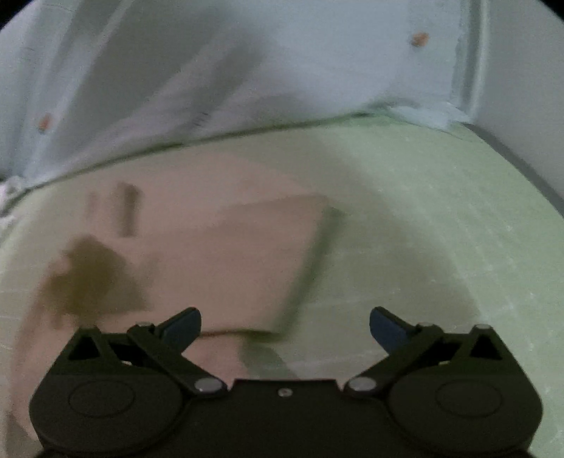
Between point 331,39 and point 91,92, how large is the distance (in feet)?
1.390

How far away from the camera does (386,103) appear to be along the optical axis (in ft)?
1.268

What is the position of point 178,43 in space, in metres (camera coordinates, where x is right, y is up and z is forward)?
(-0.170, 0.313, 0.294)

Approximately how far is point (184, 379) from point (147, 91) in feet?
1.516

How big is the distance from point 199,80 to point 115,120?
0.590 feet

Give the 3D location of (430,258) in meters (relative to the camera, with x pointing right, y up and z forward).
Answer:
(0.161, -0.018, 0.261)

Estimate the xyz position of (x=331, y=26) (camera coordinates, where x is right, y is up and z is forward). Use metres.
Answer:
(0.068, 0.331, 0.293)

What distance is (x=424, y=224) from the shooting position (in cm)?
29.7

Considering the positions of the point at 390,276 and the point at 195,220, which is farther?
the point at 195,220

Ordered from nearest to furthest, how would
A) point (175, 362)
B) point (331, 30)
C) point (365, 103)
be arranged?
point (175, 362) → point (331, 30) → point (365, 103)

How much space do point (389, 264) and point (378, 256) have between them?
16 millimetres

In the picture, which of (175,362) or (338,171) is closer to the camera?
(175,362)

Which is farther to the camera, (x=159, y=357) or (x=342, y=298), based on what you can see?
(x=342, y=298)

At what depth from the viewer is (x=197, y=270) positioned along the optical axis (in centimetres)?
27.3

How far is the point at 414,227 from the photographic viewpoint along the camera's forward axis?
295mm

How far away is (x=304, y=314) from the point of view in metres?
0.232

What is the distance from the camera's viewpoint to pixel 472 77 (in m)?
0.361

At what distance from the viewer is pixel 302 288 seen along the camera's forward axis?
0.825 feet

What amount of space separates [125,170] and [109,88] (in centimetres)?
17.0

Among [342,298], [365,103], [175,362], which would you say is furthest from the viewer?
[365,103]

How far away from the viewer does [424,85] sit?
360mm

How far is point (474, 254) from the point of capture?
257 millimetres

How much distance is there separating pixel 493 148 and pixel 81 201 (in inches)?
34.29
